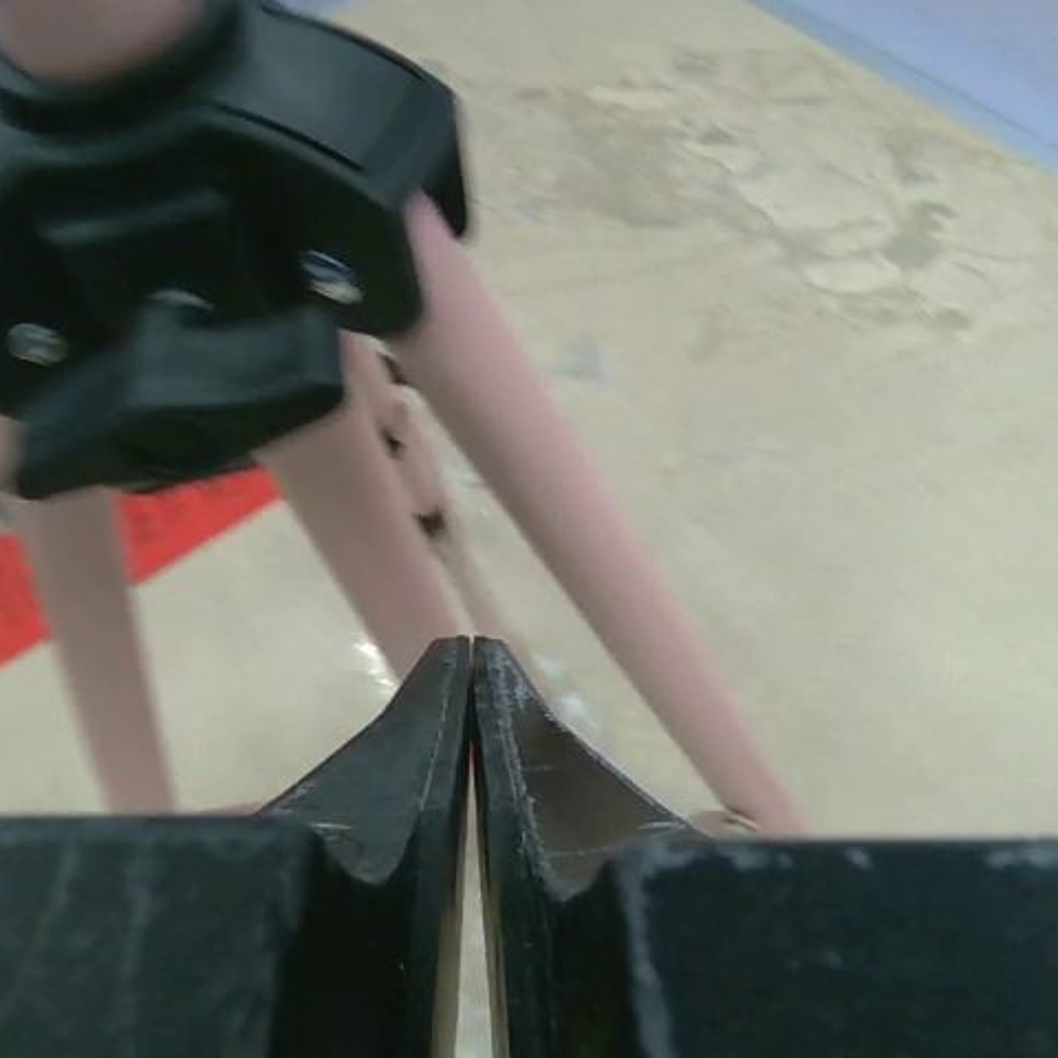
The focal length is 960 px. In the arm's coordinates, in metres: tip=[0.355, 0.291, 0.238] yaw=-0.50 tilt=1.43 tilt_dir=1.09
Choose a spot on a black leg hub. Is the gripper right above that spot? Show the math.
Black leg hub: pixel (162, 223)
Spot straight below the gripper: (461, 711)
Gap right in the picture ≈ -0.016 m
Gap up in the picture ≈ 0.013 m
Picture right, in the arm's axes = (cos(yaw), sin(yaw)) = (cos(-0.50), sin(-0.50)) = (0.878, -0.479)
Picture up, in the arm's axes = (-sin(yaw), cos(yaw)) = (0.479, 0.878)
Move = gap right × picture right + gap up × picture up = -0.016 × (0.878, -0.479) + 0.013 × (0.479, 0.878) = (-0.008, 0.019) m
Target = tip + move = (0.355, 0.291) + (-0.008, 0.019) = (0.347, 0.310) m
Distance to move = √((-0.008)² + 0.019²) = 0.021 m
Lined up (within 0.02 m)? 0.021 ≥ 0.02, so no
